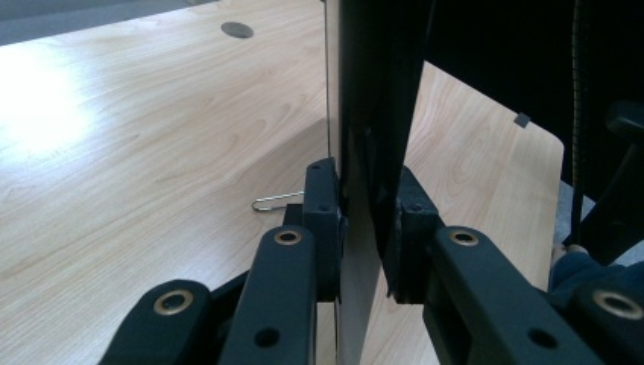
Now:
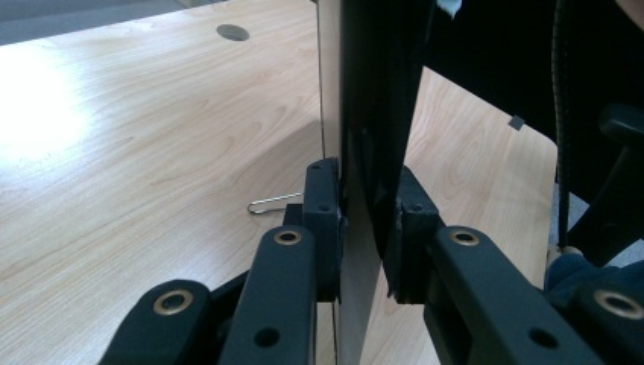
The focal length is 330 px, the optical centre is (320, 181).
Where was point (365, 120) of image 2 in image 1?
[369, 120]
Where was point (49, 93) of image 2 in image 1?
[56, 91]
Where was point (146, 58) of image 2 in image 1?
[151, 56]
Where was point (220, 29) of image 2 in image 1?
[225, 27]
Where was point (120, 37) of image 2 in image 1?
[126, 35]
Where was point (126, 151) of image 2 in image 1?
[132, 148]
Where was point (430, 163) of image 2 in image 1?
[434, 161]
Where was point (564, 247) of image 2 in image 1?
[569, 245]
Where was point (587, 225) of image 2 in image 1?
[592, 224]
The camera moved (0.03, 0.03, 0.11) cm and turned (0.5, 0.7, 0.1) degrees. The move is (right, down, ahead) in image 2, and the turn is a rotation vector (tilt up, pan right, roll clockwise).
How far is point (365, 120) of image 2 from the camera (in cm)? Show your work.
Same point in image 1: (369, 120)
Lens distortion: small
With the camera's turn undone = (369, 120) rotated by (-0.5, -0.7, -0.1) degrees = (365, 123)
Shift in y = 123 − 120 = 3 px, too small to triangulate
Depth ≈ 7.0 cm
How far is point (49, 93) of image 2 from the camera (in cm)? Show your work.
Same point in image 1: (56, 91)
Lens distortion: small
With the camera's turn undone = (56, 91) rotated by (-0.5, -0.7, -0.1) degrees = (50, 94)
Shift in x = 50 − 49 = 1 px, too small to triangulate
Depth ≈ 32.1 cm
